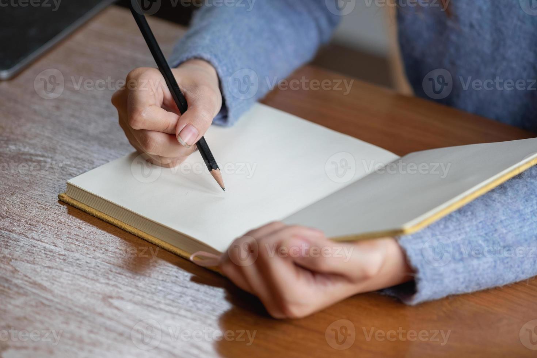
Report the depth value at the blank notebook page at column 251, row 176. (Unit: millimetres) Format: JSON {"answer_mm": 532}
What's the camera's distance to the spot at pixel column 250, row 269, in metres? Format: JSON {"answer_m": 0.441}
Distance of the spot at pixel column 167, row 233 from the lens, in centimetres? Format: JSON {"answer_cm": 48.3}
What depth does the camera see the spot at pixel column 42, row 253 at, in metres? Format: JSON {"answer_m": 0.471}
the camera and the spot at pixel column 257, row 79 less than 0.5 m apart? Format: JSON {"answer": false}
